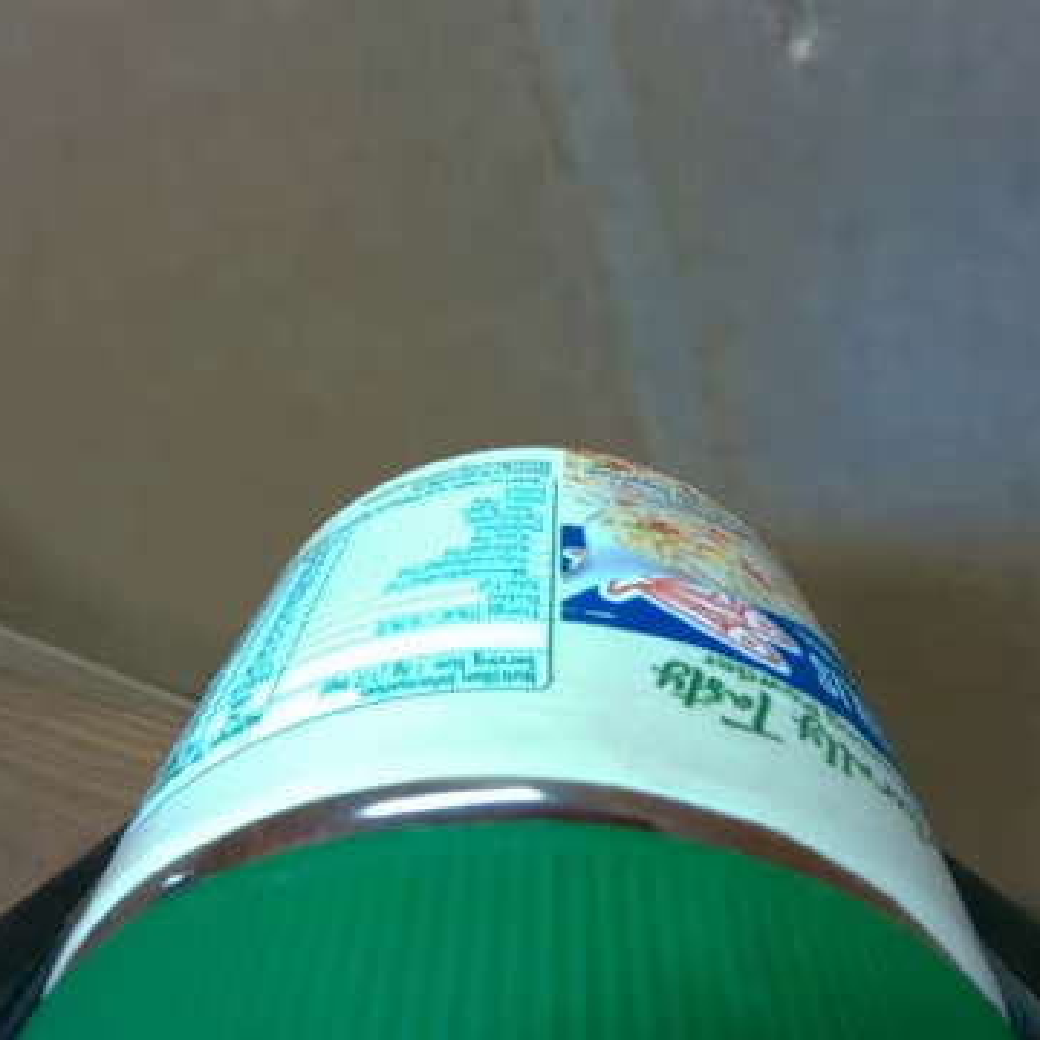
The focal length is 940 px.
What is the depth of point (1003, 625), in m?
0.193
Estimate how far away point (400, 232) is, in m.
0.209
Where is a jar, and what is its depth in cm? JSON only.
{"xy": [530, 813], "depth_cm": 5.8}
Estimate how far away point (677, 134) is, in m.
0.163
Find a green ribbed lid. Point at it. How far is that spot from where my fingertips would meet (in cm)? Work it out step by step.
Where the fingertips would meet: pixel (530, 860), depth ≈ 9.5 cm
Green ribbed lid: pixel (472, 928), depth ≈ 5.1 cm
Forward = object depth - fingertip depth = 5.1 - 9.5 = -4.4 cm
Right of the fingertips ≈ -0.3 cm
Down from the fingertips ≈ -1.2 cm
Straight-line distance = √(forward² + right² + down²) = √((-4.4)² + (-0.3)² + (-1.2)²) = 4.6 cm
